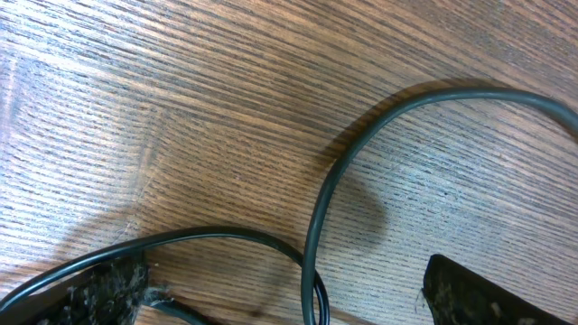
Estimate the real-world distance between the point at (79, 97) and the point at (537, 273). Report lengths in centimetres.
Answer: 18.7 centimetres
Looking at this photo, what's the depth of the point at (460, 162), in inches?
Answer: 4.1 inches
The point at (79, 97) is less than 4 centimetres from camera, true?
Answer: no
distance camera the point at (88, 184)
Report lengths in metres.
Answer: 0.087 metres
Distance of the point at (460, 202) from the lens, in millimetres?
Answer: 110 millimetres
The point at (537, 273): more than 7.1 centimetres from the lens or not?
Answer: yes
